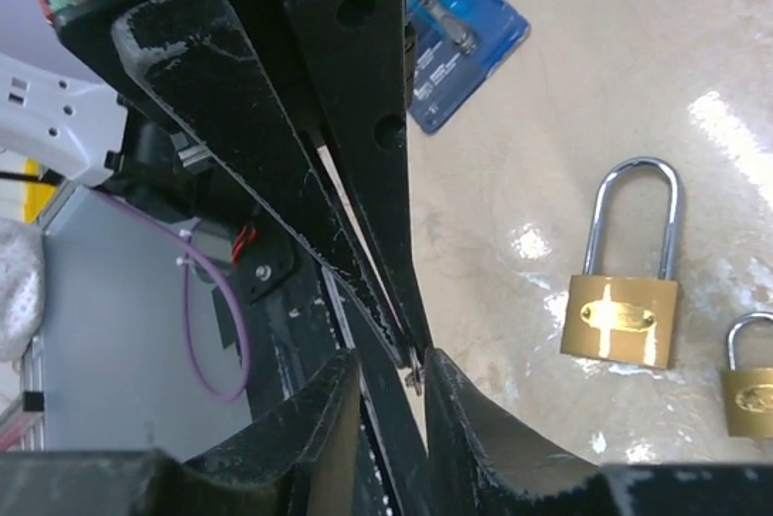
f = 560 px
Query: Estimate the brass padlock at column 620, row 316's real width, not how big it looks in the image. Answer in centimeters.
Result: around 4.6 cm
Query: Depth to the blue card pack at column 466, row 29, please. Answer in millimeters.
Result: around 405 mm
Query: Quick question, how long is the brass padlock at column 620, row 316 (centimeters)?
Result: around 11.7 cm
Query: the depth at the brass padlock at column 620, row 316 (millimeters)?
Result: around 290 mm
